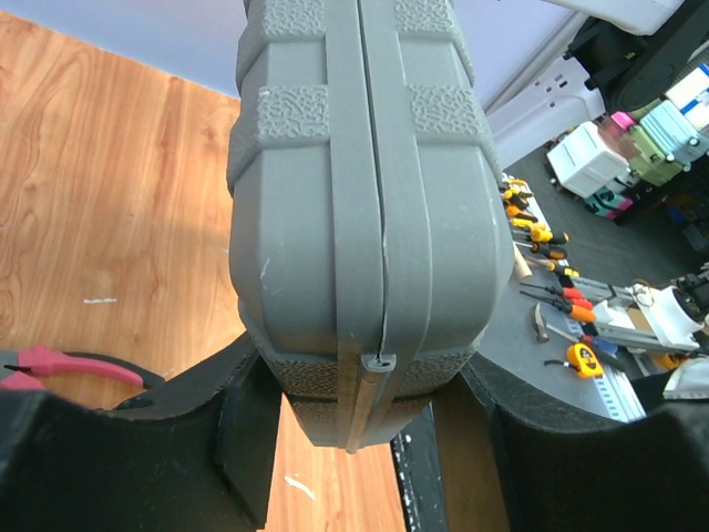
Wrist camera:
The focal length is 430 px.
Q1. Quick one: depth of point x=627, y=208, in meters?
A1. 3.766

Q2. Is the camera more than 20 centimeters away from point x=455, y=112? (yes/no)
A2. No

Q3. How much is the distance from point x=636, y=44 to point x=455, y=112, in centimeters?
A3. 44.9

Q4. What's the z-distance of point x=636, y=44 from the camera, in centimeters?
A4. 40.3

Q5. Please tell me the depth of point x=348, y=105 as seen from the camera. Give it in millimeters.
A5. 72

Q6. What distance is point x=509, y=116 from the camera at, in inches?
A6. 18.8

